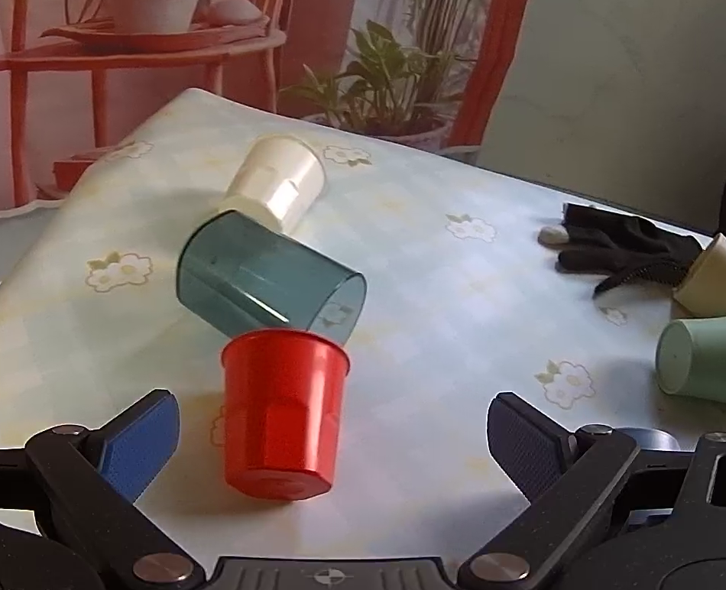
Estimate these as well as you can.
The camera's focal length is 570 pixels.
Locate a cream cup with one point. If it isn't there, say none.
x=724, y=274
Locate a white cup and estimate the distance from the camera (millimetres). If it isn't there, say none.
x=275, y=183, 380 mm
